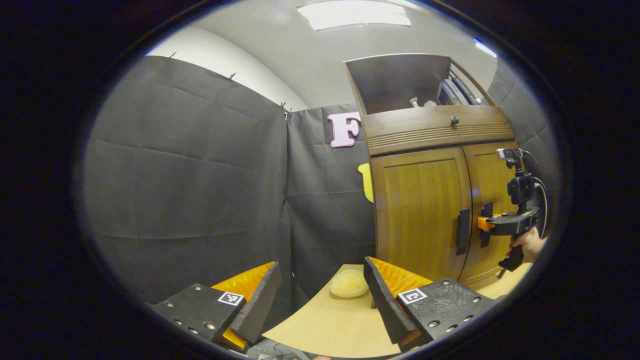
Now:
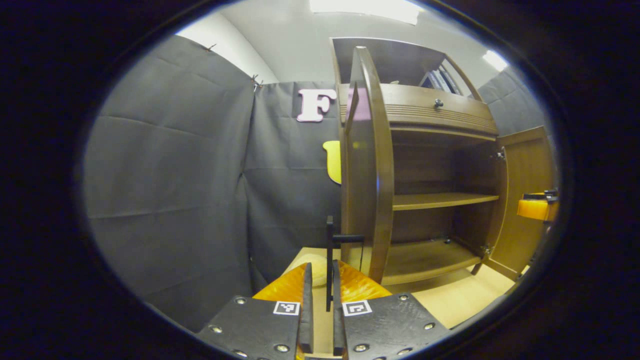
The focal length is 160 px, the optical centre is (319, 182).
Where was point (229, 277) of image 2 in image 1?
hidden
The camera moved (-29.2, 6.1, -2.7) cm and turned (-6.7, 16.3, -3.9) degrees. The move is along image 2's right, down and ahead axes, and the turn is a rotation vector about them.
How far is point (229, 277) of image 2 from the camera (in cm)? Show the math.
In image 1: hidden, so can't triangulate
Depth by eye ≈ 66.6 cm
